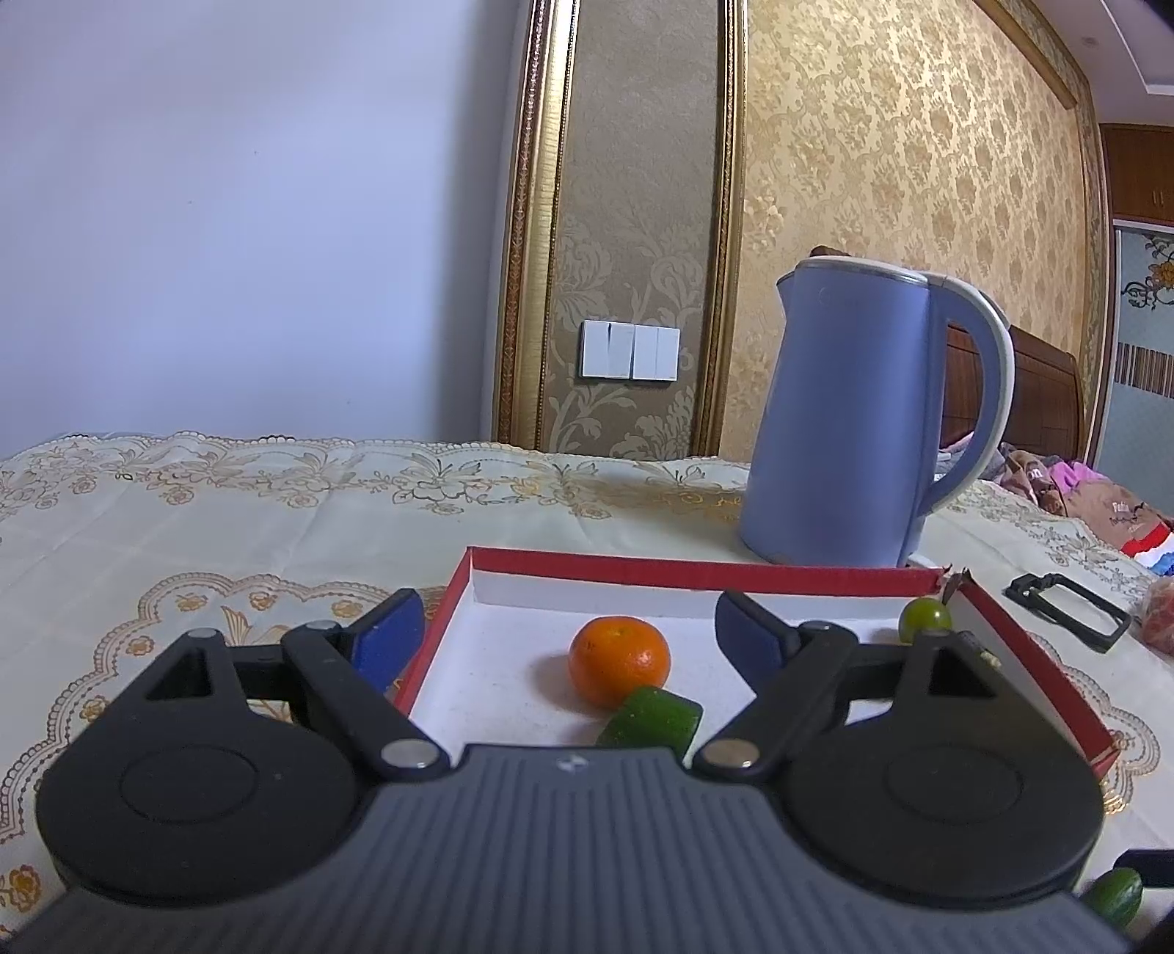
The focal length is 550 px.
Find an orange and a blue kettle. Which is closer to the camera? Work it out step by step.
Orange: pixel (617, 654), depth: about 21.9 cm
Blue kettle: pixel (841, 488), depth: about 34.9 cm
Compare the depths: 21.9 < 34.9
Closer to the camera: orange
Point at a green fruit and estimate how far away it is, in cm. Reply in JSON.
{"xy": [923, 614], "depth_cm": 25.7}
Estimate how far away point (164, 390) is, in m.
0.719
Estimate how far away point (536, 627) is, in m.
0.286
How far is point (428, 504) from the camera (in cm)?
43.3
